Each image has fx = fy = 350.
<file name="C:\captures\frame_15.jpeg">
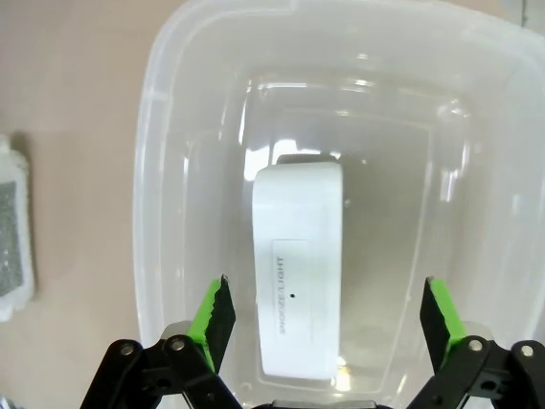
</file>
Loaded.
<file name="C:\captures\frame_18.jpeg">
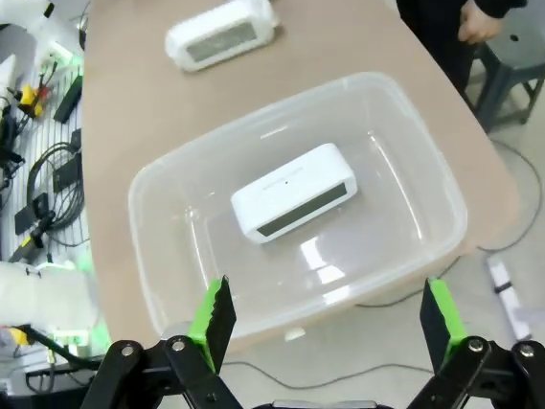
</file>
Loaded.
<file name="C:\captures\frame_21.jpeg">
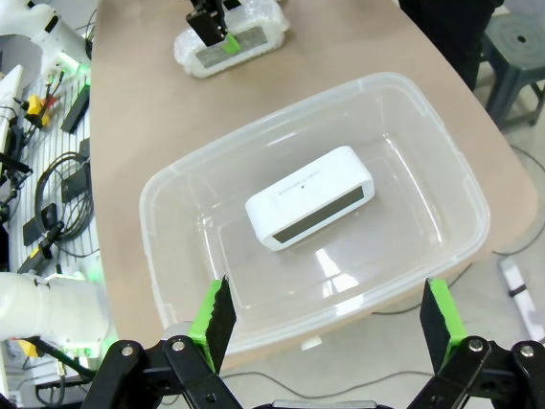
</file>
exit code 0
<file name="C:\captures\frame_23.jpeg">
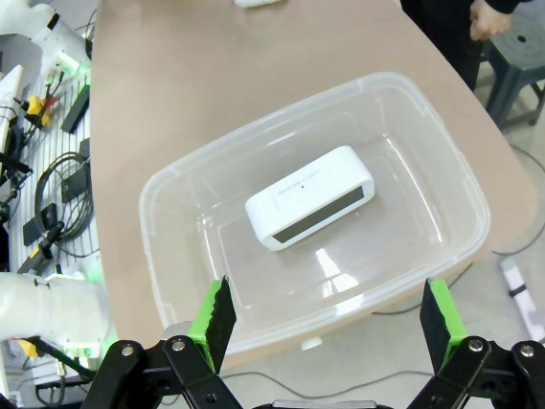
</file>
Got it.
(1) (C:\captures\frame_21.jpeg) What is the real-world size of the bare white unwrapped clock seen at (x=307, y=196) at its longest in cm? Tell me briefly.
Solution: Estimated 13.2 cm.
